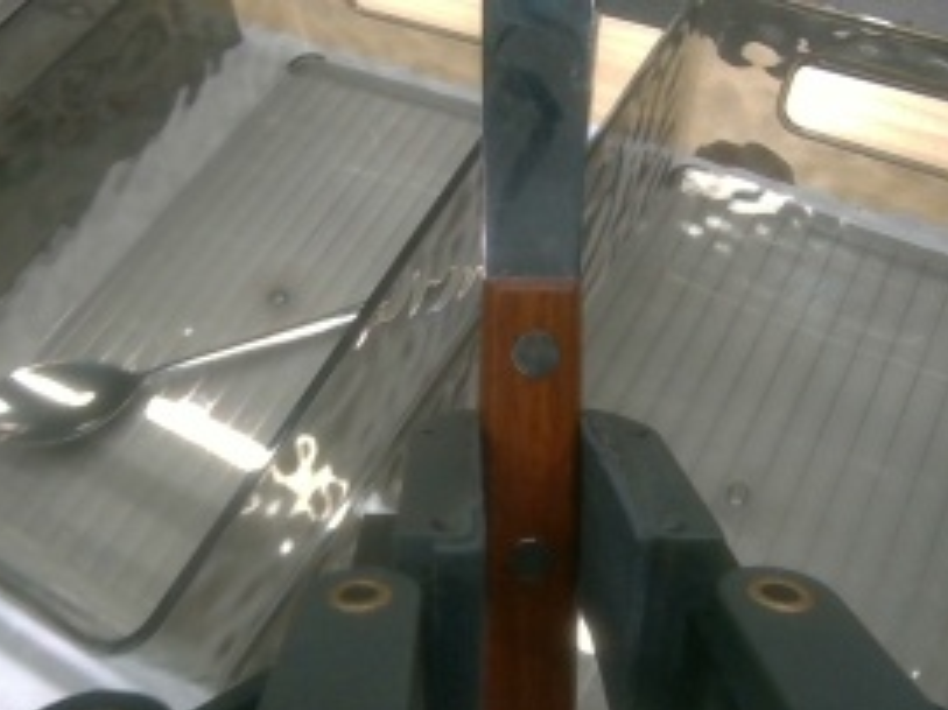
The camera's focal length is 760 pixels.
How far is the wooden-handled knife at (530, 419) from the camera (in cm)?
8.5
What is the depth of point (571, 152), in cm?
8.3
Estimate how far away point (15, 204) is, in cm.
27.0
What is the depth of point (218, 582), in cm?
17.7
